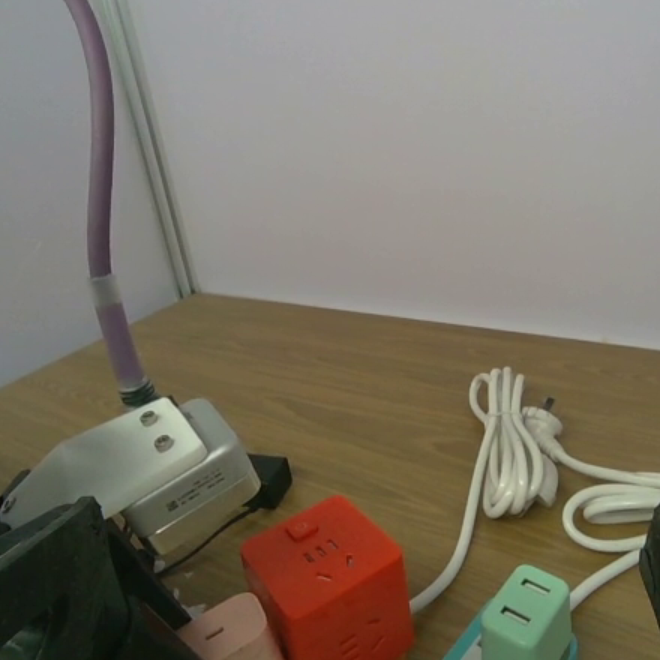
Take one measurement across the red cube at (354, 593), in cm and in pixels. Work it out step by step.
True size: about 6.3 cm
Edges: (272, 630), (405, 572)
Size in pixels = sqrt((405 - 272)^2 + (630 - 572)^2) = 145 px
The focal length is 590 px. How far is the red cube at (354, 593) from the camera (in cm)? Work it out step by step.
Depth = focal length * true size / size in pixels = 590 * 6.3 / 145 = 25.6 cm
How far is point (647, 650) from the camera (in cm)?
30.1
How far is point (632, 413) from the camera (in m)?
0.494
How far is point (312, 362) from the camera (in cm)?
65.7
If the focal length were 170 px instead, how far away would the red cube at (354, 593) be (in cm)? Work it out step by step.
Depth = focal length * true size / size in pixels = 170 * 6.3 / 145 = 7.4 cm
